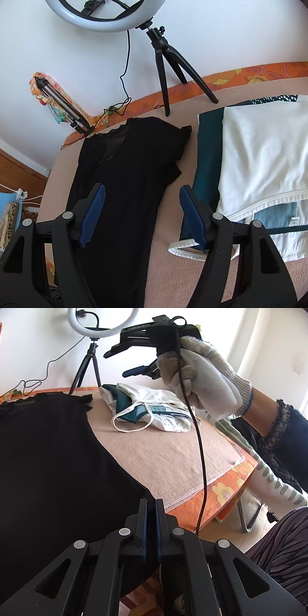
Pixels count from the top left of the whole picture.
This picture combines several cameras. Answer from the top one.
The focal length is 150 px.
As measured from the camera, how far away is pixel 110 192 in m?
0.308

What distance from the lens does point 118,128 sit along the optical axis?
1.425 feet

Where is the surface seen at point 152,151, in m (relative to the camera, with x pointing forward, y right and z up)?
(0.302, -0.002, 0.006)

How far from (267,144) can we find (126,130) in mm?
344

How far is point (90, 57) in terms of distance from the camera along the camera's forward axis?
13.12 inches

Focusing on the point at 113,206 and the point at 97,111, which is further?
the point at 97,111

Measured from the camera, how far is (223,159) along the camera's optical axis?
0.164 metres

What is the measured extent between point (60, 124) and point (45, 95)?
28.6cm

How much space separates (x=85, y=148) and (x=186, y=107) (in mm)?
349

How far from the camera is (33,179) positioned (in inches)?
52.03

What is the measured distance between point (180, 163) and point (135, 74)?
298mm

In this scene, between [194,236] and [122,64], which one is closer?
[194,236]

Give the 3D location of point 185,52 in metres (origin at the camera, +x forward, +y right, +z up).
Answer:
(0.307, 0.087, 0.262)

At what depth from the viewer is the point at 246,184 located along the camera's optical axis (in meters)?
0.137

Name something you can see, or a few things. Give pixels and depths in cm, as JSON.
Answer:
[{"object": "black garment", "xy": [126, 180], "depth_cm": 30.3}, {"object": "black tripod", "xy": [161, 71], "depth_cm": 26.9}]

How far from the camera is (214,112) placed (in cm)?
22.0

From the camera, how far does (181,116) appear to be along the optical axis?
328 mm
